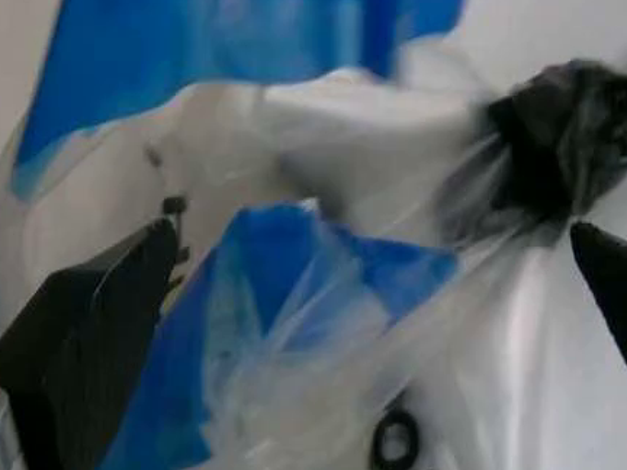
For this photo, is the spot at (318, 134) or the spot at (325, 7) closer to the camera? The spot at (325, 7).
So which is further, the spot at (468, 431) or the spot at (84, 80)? The spot at (468, 431).
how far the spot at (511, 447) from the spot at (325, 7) About 222 mm.
